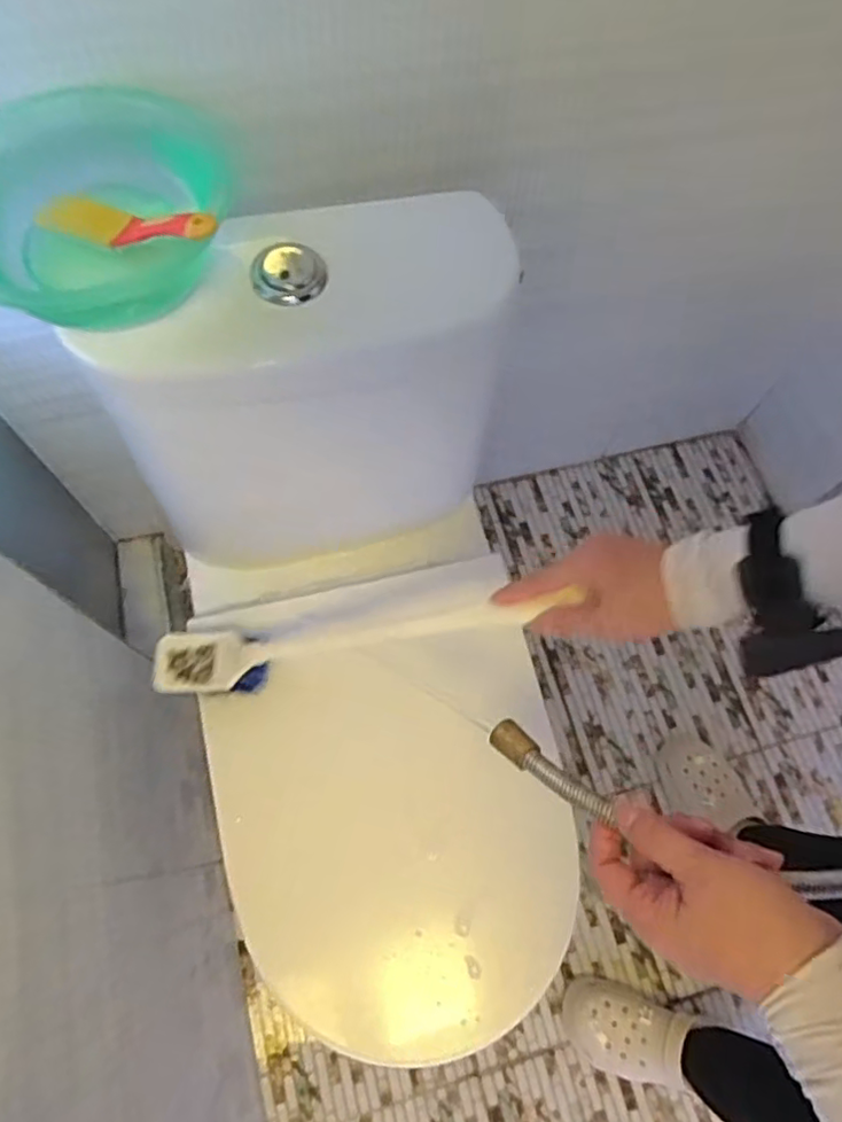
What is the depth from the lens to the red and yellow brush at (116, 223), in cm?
46.4
